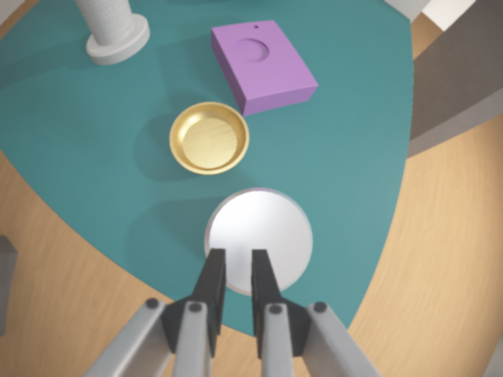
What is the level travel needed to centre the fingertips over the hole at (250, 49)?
20 cm
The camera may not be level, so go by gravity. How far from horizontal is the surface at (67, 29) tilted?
0°
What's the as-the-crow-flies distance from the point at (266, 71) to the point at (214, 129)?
8 cm
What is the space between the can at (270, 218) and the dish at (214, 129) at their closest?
2 cm
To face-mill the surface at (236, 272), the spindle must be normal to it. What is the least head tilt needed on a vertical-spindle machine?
0°
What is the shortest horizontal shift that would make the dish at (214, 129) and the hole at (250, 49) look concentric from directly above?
11 cm
